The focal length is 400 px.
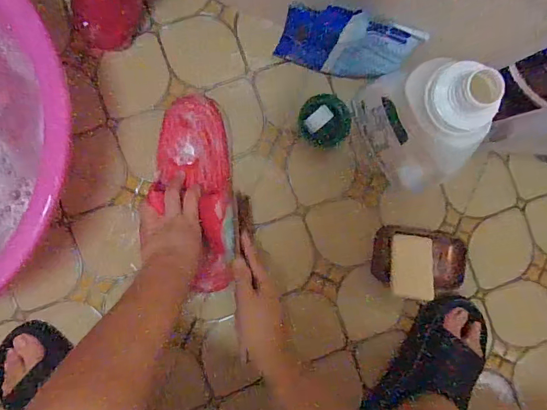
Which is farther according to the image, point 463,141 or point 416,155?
point 416,155

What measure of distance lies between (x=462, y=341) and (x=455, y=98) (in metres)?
0.345

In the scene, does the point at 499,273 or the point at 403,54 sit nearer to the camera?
the point at 403,54

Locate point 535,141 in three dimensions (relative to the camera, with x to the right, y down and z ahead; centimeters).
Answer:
(35.5, -8.6, 57.2)

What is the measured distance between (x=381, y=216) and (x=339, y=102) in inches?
6.73

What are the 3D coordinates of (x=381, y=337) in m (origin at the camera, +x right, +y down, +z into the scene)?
(0.142, 0.175, 0.545)

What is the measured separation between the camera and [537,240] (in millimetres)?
627

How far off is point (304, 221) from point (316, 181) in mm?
60

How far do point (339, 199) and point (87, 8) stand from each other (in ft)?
1.408

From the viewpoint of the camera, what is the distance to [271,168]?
0.579 metres

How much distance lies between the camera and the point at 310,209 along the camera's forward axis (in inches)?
23.01

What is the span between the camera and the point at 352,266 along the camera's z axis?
0.580 metres

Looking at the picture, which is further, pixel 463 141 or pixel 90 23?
pixel 90 23

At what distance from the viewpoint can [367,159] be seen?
0.568 m

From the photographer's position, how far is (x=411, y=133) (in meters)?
0.544

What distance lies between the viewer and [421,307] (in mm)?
549

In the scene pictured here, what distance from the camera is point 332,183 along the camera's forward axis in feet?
1.900

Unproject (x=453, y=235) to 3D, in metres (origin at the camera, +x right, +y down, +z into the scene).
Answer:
(0.248, 0.042, 0.576)

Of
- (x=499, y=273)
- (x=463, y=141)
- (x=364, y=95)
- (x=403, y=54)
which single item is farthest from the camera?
(x=499, y=273)

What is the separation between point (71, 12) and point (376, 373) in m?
0.622

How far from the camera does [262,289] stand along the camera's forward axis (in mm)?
508

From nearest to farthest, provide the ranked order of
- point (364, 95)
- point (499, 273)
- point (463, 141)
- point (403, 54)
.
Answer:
point (463, 141) → point (403, 54) → point (364, 95) → point (499, 273)

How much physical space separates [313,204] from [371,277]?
0.420 feet
